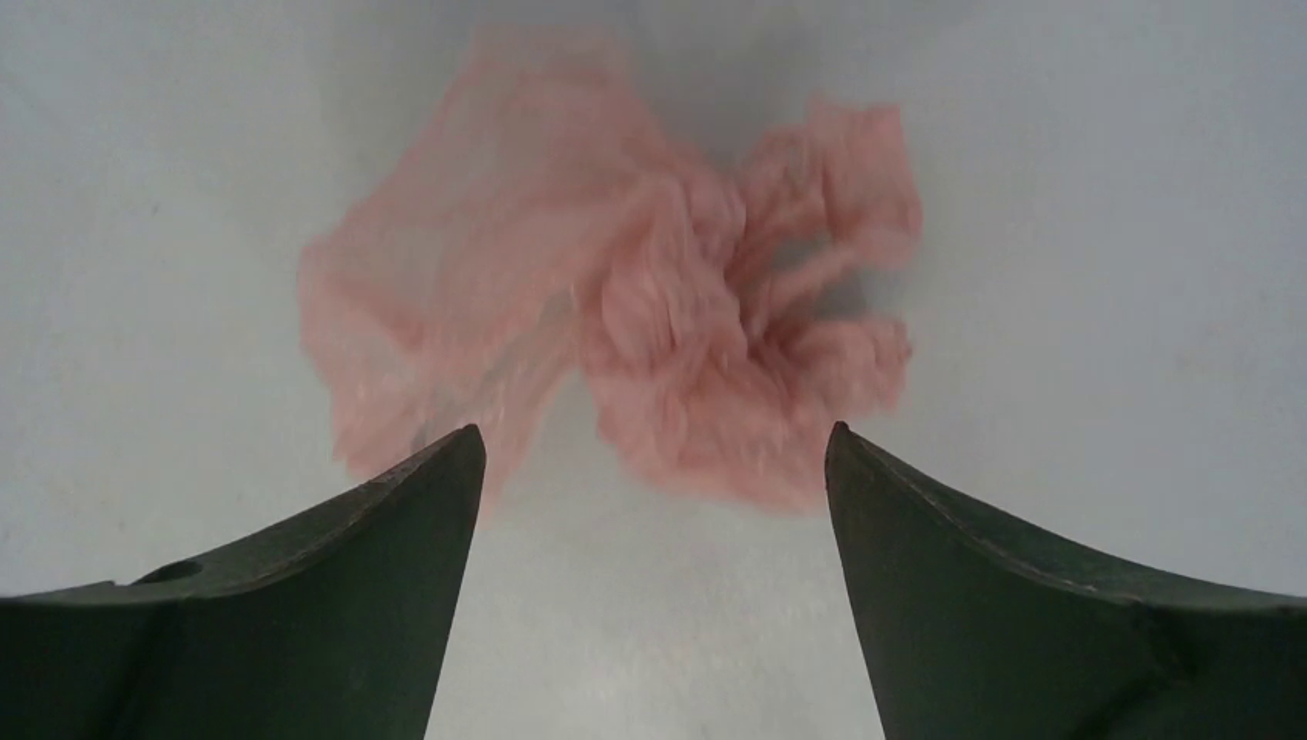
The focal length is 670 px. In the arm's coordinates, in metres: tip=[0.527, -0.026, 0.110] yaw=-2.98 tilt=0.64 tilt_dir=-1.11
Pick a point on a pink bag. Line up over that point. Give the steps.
Pink bag: at (648, 339)
Where the gripper would land: (688, 381)
Gap right in the picture ~ -0.011 m
Gap up in the picture ~ 0.012 m
Picture right, in the arm's axes = (cos(yaw), sin(yaw)) = (cos(-2.98), sin(-2.98)) = (-0.987, -0.161)
Picture up, in the arm's axes = (-sin(yaw), cos(yaw)) = (0.161, -0.987)
Move = gap right * picture right + gap up * picture up = -0.011 * (-0.987, -0.161) + 0.012 * (0.161, -0.987) = (0.013, -0.010) m
New position = tip + move = (0.527, -0.026) + (0.013, -0.010) = (0.540, -0.036) m
Length of the move = sqrt(0.013**2 + (-0.010)**2) = 0.016 m
Lined up before moving (within 0.02 m)? 0.016 < 0.02, so yes
